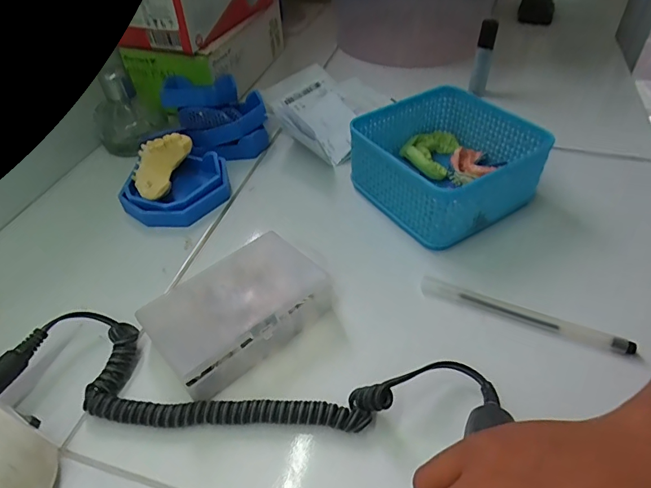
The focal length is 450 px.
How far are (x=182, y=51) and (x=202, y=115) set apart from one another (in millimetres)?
81

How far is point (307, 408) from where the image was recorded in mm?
268

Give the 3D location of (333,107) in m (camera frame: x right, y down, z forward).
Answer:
(0.008, -0.146, 0.476)

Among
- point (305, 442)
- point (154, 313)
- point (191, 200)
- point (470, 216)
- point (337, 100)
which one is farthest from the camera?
point (337, 100)

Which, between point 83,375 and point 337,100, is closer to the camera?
point 83,375

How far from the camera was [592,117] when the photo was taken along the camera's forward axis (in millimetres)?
703

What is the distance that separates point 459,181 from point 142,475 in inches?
12.80

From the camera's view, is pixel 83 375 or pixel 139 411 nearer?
pixel 139 411

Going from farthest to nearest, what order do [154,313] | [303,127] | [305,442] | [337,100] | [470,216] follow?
[337,100] > [303,127] > [470,216] > [154,313] > [305,442]

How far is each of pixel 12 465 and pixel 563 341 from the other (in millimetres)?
331

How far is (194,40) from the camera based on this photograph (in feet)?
1.510

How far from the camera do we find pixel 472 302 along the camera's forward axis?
32.4cm

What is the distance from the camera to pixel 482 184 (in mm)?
327

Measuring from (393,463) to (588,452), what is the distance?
111 millimetres

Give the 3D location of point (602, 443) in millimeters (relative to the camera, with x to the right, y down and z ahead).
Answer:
(113, 81, 181)

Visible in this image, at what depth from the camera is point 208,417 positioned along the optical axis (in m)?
0.268

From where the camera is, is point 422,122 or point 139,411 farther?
point 422,122

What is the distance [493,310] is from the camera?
0.320 m

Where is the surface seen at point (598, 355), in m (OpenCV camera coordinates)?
(0.181, 0.074, 0.295)

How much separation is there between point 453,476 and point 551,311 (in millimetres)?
282

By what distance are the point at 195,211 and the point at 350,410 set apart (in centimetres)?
22.2

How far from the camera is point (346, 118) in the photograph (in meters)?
0.458

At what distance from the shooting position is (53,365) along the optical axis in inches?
12.17
